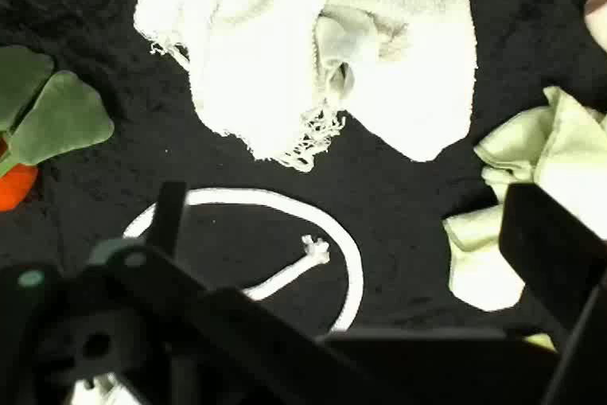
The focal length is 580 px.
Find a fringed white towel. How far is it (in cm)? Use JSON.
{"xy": [308, 13], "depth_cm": 39.9}
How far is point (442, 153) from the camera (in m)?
0.509
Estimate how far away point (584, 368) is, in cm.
7.8
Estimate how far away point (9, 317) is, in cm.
9.6
